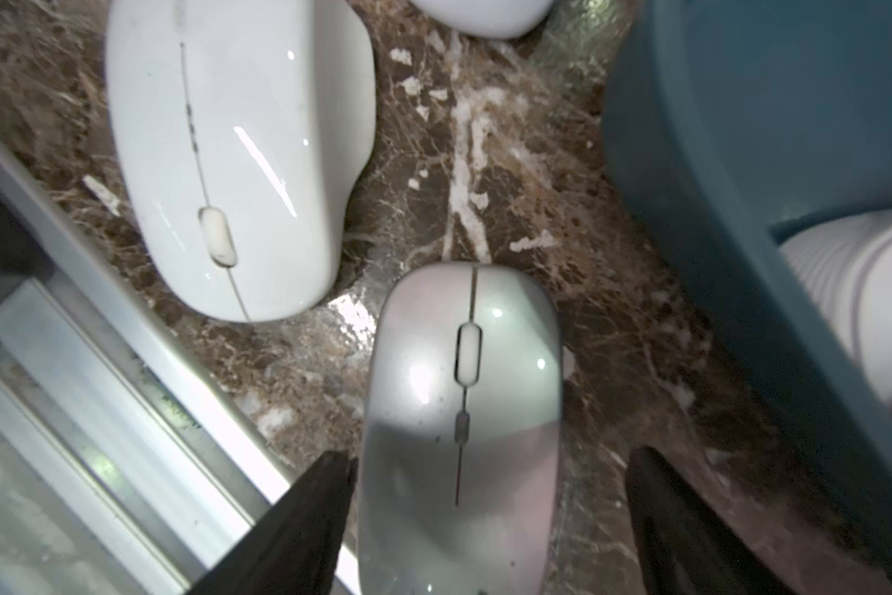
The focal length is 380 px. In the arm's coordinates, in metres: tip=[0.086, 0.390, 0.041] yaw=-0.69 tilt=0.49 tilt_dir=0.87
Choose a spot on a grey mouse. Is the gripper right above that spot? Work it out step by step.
Grey mouse: at (460, 449)
Where the gripper would land: (486, 456)
Error right in the image ≈ -0.007 m
Error up in the image ≈ 0.002 m
Image right, in the arm's axes = (cos(yaw), sin(yaw)) = (cos(-0.69), sin(-0.69)) = (0.771, -0.637)
Image up, in the arm's axes = (-sin(yaw), cos(yaw)) = (0.637, 0.771)
Move = error right * image right + error up * image up = -0.007 * (0.771, -0.637) + 0.002 * (0.637, 0.771) = (-0.004, 0.006) m
Target = tip + move = (0.086, 0.390) + (-0.004, 0.006) = (0.082, 0.396) m
Length of the move = sqrt((-0.004)^2 + 0.006^2) = 0.007 m
Lined up (within 0.02 m)? 0.007 < 0.02, so yes
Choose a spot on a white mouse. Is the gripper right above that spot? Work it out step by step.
White mouse: at (240, 63)
Where the gripper would land: (486, 456)
Error right in the image ≈ -0.061 m
Error up in the image ≈ 0.095 m
Image right, in the arm's axes = (cos(yaw), sin(yaw)) = (cos(-0.69), sin(-0.69)) = (0.771, -0.637)
Image up, in the arm's axes = (-sin(yaw), cos(yaw)) = (0.637, 0.771)
Move = error right * image right + error up * image up = -0.061 * (0.771, -0.637) + 0.095 * (0.637, 0.771) = (0.013, 0.112) m
Target = tip + move = (0.086, 0.390) + (0.013, 0.112) = (0.099, 0.502) m
Length of the move = sqrt(0.013^2 + 0.112^2) = 0.113 m
Lined up (within 0.02 m)? 0.113 >= 0.02, so no
